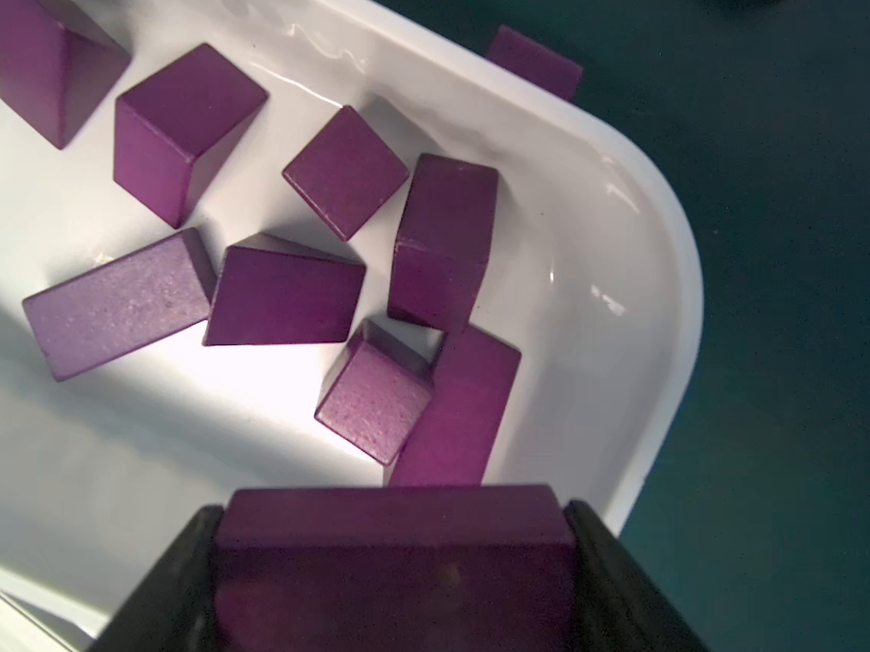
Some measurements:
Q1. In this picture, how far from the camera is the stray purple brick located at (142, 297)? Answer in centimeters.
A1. About 17.5 cm from the camera.

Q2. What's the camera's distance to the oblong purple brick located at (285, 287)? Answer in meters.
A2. About 0.165 m.

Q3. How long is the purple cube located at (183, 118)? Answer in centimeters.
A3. Looks like 5.5 cm.

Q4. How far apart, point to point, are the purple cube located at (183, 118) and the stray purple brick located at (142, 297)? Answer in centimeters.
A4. Roughly 5.8 cm in a straight line.

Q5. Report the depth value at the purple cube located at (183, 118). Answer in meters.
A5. About 0.166 m.

